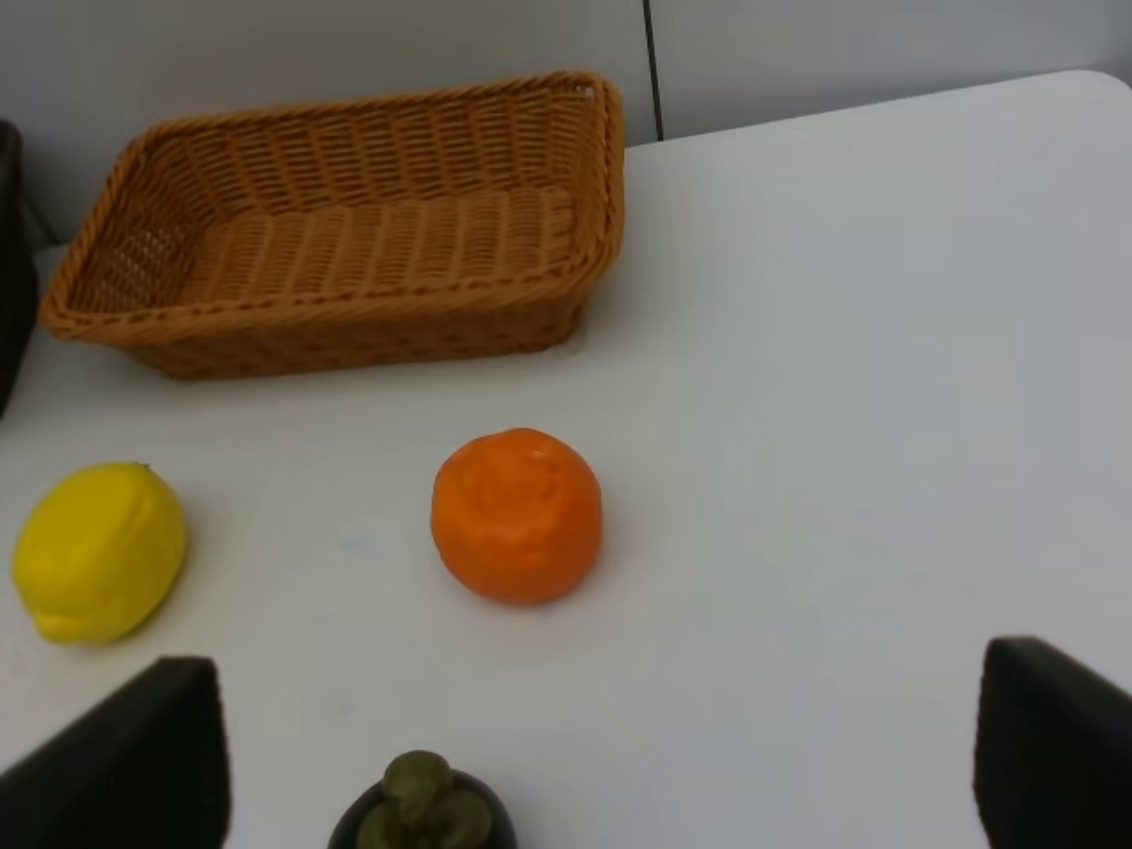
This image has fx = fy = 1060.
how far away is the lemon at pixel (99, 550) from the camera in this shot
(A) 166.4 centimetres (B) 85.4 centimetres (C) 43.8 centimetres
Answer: C
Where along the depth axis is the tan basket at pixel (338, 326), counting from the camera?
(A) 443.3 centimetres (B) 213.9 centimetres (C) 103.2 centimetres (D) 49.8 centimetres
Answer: D
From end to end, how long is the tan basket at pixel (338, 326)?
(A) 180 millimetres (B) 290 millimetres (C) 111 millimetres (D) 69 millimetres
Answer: B
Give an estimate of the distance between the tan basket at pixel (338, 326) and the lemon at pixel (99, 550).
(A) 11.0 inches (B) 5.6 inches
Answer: B
